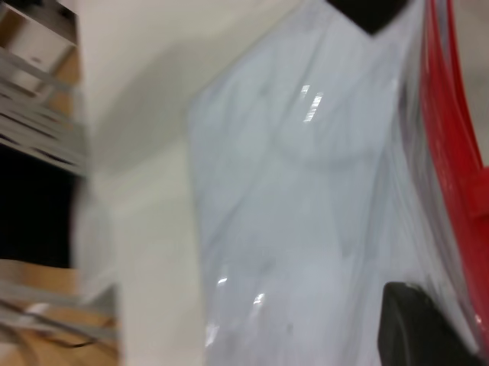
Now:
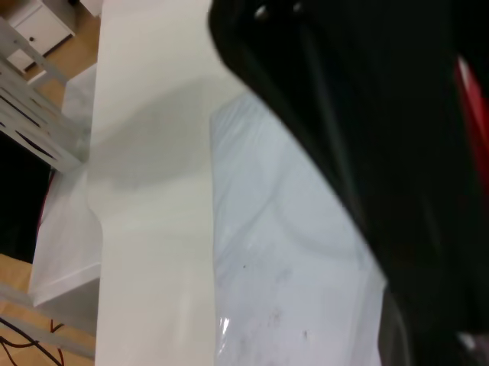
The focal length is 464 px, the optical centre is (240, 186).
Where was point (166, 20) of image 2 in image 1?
[136, 0]
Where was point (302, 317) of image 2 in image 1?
[303, 247]
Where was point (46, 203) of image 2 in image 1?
[77, 209]
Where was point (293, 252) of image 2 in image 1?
[285, 189]
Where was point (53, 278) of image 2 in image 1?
[97, 277]
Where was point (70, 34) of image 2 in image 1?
[71, 46]
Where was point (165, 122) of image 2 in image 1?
[151, 97]
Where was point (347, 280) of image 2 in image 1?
[338, 203]
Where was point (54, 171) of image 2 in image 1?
[74, 176]
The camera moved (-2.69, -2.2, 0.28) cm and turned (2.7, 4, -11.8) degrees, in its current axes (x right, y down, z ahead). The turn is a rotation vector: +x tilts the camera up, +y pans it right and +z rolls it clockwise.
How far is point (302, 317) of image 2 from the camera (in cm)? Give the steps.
In image 1: (303, 247)
Lens distortion: small
Without the rotation = (303, 247) rotated by (-2.7, -4, 11.8) degrees = (255, 277)
Parallax in x = 255 - 302 = -47 px
Pixels from centre = 255 - 240 = 15 px
Depth = (focal length * move right - pixels from centre * move ahead) / parallax = (464 * (-2.69) - 15 * 0.28) / (-47) = (-1248.16 - 4.2) / (-47) = -1252.36 / (-47) = 26.6 cm
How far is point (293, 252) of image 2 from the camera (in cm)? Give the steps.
In image 1: (285, 189)
Lens distortion: small
Without the rotation = (285, 189) rotated by (-2.7, -4, 11.8) degrees = (249, 216)
Parallax in x = 249 - 293 = -44 px
Pixels from centre = 249 - 240 = 9 px
Depth = (focal length * move right - pixels from centre * move ahead) / parallax = (464 * (-2.69) - 9 * 0.28) / (-44) = (-1248.16 - 2.52) / (-44) = -1250.68 / (-44) = 28.4 cm
